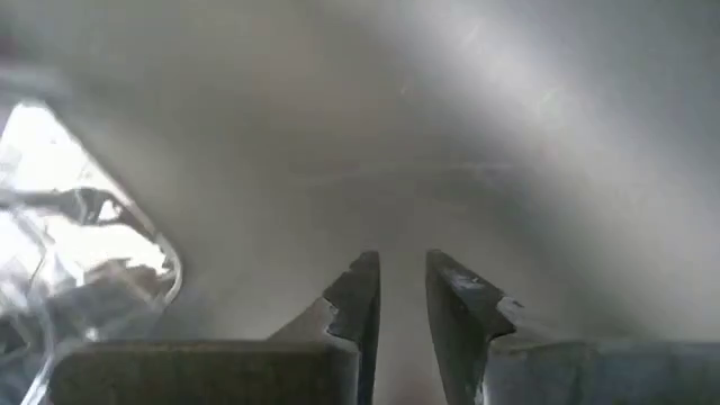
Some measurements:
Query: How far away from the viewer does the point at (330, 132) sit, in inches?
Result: 9.6 inches
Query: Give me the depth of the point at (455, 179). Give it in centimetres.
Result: 22.3 centimetres
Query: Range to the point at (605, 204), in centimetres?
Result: 19.9 centimetres
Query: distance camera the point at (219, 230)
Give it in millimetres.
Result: 285 millimetres
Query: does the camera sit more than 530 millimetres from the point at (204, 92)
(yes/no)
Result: no
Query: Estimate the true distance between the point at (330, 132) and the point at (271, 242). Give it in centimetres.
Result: 9.3 centimetres
